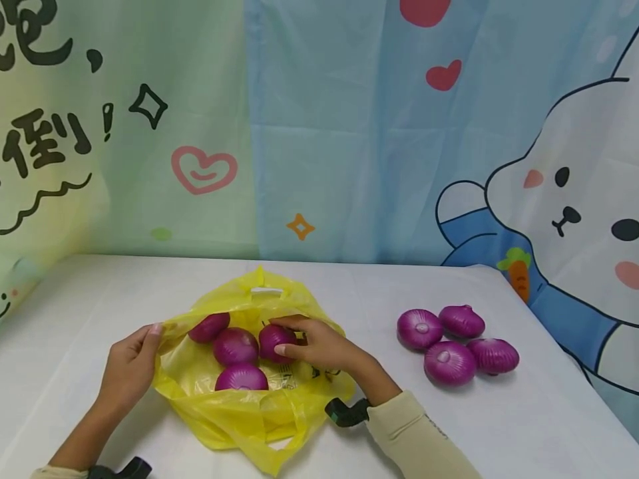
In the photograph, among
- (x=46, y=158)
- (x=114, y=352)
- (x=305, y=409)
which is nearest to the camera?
(x=114, y=352)

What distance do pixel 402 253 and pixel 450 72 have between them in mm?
434

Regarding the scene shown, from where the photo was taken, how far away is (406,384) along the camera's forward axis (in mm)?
533

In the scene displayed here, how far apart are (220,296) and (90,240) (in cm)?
39.3

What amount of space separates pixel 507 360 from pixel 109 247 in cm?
79.1

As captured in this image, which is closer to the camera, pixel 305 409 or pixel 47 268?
pixel 305 409

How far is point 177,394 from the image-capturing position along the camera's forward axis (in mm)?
410

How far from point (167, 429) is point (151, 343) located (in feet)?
0.456

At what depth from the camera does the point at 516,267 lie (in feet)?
2.608

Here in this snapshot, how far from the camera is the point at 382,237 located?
0.772 meters

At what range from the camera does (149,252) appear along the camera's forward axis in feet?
2.384

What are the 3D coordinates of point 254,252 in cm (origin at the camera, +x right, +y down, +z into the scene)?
(-15.4, 3.4, 76.8)

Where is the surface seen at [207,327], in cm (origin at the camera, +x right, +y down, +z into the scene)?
(-18.4, 16.0, 52.4)

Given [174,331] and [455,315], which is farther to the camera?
[455,315]

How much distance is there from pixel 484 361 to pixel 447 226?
353mm

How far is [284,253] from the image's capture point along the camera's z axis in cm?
76.9

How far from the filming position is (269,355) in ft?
1.620

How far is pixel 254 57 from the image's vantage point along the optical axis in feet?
1.638

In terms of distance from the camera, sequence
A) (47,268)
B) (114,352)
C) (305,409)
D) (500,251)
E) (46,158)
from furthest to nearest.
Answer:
(500,251) → (47,268) → (46,158) → (305,409) → (114,352)

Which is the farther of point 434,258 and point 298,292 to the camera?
point 434,258

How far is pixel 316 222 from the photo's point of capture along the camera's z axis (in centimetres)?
70.2

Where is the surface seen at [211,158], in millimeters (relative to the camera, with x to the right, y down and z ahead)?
(-205, -172, 608)

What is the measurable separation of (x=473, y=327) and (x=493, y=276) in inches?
9.61
